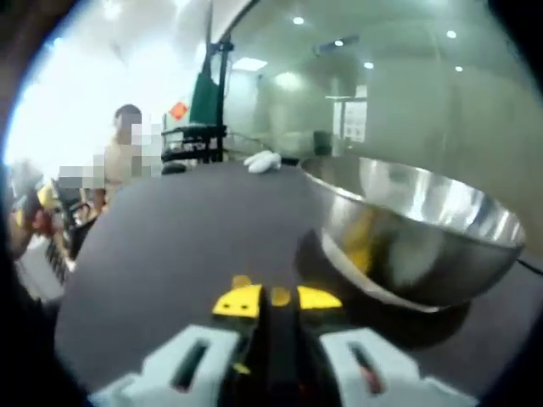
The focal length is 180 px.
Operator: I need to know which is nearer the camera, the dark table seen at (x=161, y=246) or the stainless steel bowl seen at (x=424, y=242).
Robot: The stainless steel bowl
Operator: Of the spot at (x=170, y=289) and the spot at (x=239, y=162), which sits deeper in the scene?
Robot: The spot at (x=239, y=162)
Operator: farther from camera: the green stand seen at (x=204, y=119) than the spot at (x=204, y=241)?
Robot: Yes
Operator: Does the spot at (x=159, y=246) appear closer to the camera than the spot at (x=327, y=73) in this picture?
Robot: Yes
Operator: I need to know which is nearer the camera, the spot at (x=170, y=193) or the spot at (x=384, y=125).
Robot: The spot at (x=170, y=193)
